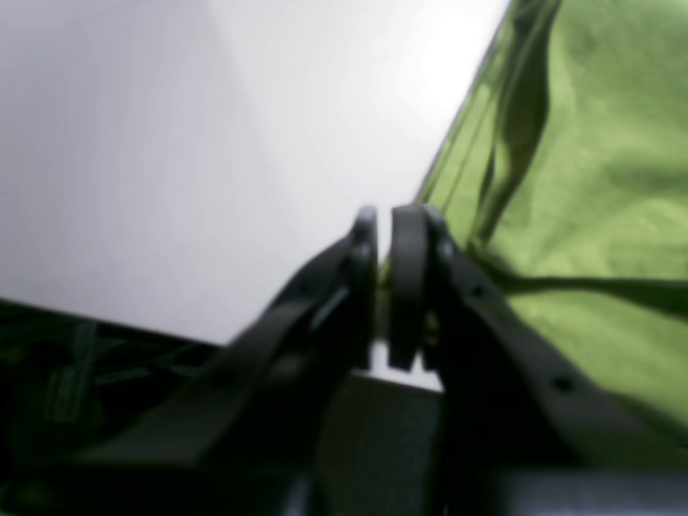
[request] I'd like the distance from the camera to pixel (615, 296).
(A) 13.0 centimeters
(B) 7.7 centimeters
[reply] A
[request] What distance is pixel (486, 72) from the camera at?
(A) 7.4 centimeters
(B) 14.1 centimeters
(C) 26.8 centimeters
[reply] B
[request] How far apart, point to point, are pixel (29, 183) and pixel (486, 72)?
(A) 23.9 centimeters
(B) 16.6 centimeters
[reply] B
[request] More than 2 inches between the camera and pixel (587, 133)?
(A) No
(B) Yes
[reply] B
